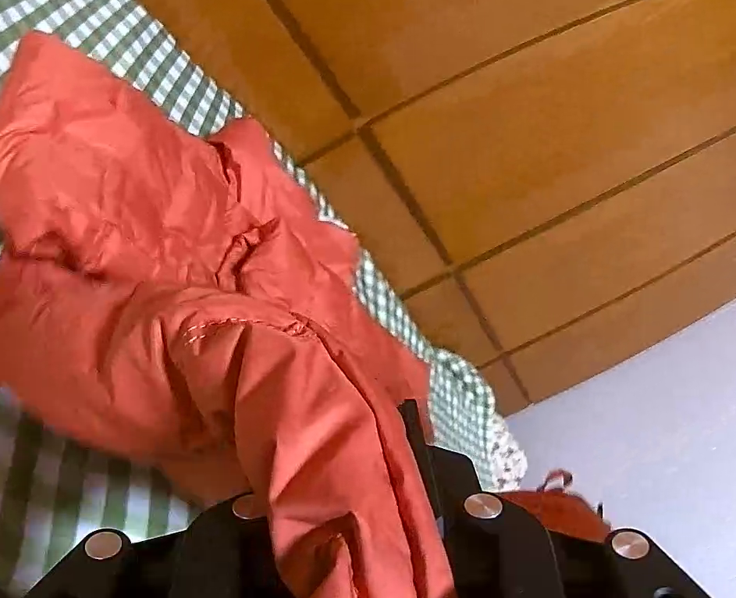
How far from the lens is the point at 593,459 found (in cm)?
130.4

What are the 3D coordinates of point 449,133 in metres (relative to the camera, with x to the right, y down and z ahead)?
(0.133, -0.267, 0.734)

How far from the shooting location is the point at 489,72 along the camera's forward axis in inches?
25.94

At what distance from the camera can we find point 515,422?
1.479m

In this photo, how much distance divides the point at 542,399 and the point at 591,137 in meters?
0.950

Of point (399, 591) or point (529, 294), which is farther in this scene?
point (529, 294)

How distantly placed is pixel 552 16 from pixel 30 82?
0.686 meters

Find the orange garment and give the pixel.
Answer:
[149, 260]

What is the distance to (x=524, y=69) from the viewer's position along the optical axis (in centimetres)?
65.9

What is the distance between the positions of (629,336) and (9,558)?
1505 millimetres

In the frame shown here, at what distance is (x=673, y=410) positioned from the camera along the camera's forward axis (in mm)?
1242

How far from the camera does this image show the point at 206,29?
0.539 meters

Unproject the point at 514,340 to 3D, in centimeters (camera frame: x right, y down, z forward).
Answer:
(38.2, 10.8, 120.1)

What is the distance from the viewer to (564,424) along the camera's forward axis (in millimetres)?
1397

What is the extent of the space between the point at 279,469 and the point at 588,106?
0.842 meters

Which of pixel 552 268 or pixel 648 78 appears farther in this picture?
pixel 552 268

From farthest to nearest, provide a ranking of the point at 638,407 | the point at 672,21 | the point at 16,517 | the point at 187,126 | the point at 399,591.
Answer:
1. the point at 638,407
2. the point at 672,21
3. the point at 187,126
4. the point at 16,517
5. the point at 399,591

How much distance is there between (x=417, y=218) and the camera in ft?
2.813
